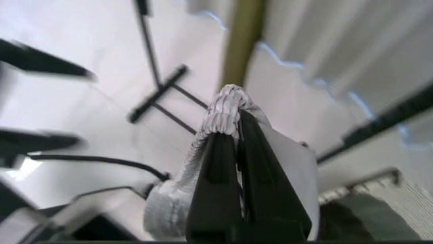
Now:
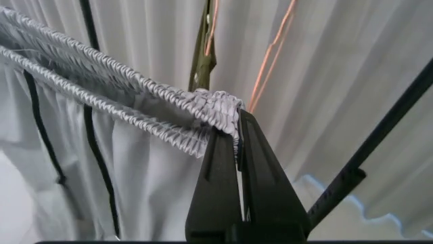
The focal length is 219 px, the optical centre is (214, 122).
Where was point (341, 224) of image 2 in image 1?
[378, 148]
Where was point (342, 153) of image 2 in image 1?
[411, 72]
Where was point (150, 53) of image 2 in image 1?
out of view
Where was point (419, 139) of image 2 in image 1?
out of view
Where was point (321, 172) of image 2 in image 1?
[373, 93]
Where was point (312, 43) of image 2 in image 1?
out of view
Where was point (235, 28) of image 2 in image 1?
out of view
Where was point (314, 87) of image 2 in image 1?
out of view
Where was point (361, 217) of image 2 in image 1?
[403, 145]
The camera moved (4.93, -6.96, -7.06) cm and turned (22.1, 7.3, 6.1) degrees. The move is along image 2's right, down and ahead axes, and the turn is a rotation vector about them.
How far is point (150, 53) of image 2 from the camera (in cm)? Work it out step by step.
In image 1: out of view, so can't triangulate
Depth: about 127.7 cm
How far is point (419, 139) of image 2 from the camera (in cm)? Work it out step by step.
In image 1: out of view, so can't triangulate
Depth: about 90.1 cm
